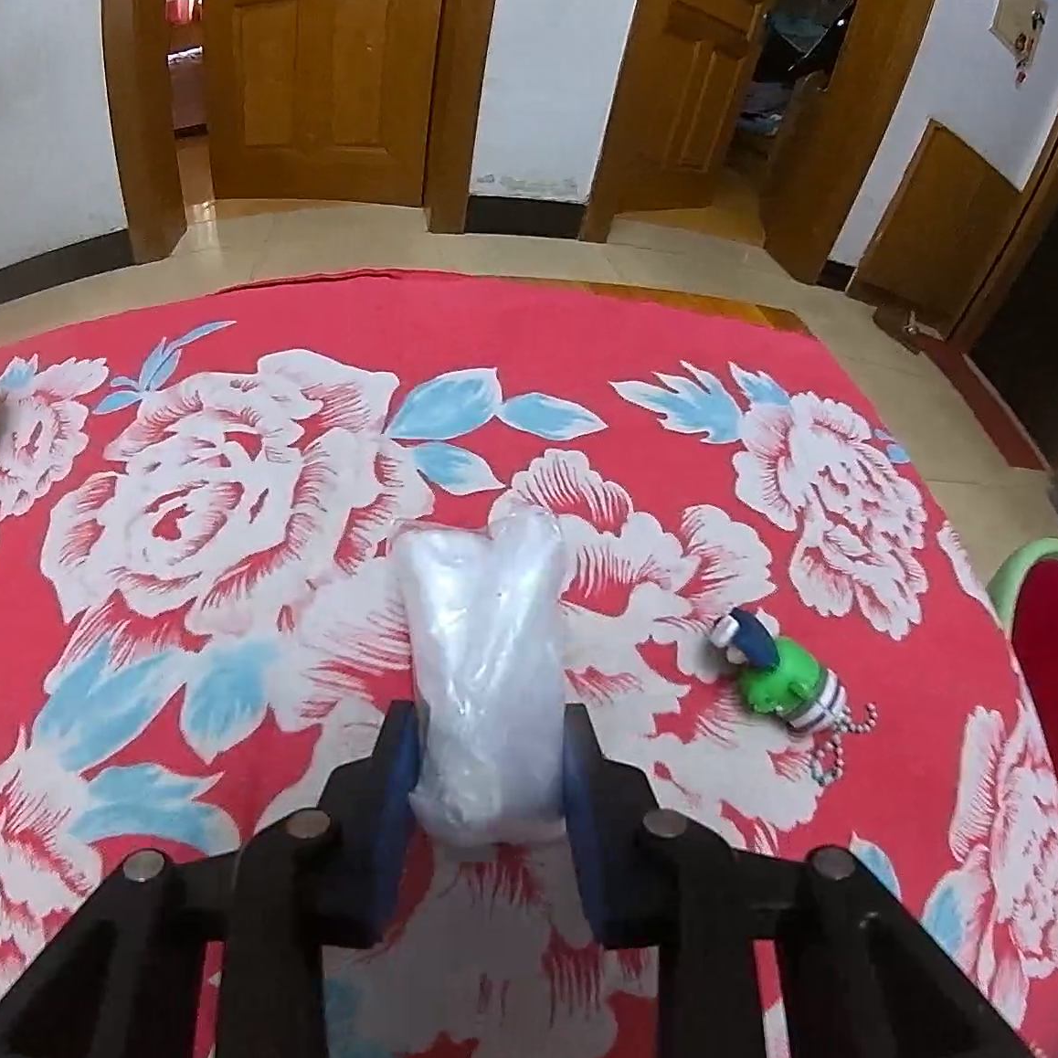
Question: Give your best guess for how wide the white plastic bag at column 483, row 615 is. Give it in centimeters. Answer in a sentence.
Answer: Edge to edge, the white plastic bag at column 483, row 615 spans 2.9cm.

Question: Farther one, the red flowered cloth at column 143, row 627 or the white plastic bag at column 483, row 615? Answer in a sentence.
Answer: Out of the red flowered cloth at column 143, row 627 and the white plastic bag at column 483, row 615, the one further from the camera is the red flowered cloth.

